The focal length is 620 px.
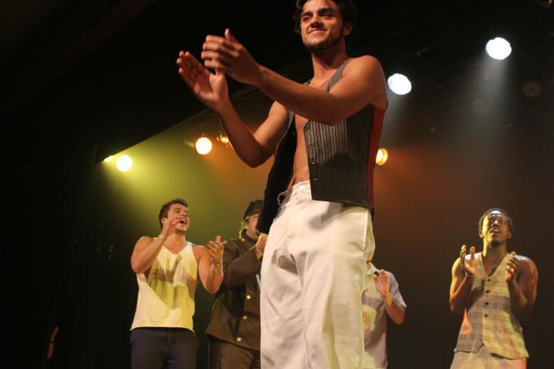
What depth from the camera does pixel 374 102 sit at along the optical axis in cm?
193

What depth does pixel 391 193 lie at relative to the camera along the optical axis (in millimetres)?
6093

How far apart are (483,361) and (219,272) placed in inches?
72.9

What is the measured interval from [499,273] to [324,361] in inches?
125

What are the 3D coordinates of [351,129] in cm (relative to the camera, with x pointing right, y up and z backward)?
(22, 16, -185)

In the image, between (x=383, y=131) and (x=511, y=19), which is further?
(x=383, y=131)

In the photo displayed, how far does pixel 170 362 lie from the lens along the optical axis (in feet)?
13.5

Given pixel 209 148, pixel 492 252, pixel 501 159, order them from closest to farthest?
pixel 492 252, pixel 501 159, pixel 209 148

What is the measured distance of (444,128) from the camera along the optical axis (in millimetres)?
5913

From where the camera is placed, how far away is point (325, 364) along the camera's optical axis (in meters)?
1.57

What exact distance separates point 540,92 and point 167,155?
12.2ft

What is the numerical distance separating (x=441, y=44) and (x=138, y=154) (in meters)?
3.23

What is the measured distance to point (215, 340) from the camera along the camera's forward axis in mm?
3848

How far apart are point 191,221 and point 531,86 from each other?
351cm

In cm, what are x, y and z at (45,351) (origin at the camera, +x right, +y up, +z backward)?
(-186, -135, -499)

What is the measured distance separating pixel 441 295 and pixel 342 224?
13.2 ft

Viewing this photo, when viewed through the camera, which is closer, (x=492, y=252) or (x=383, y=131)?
(x=492, y=252)

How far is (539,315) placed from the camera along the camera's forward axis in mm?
4804

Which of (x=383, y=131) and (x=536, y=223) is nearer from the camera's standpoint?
(x=536, y=223)

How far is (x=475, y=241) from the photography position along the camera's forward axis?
5.29 meters

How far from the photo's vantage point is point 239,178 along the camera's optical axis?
22.0 feet

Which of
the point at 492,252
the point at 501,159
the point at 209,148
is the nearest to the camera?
the point at 492,252

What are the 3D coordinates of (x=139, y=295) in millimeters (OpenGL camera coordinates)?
(-975, -791, -4395)
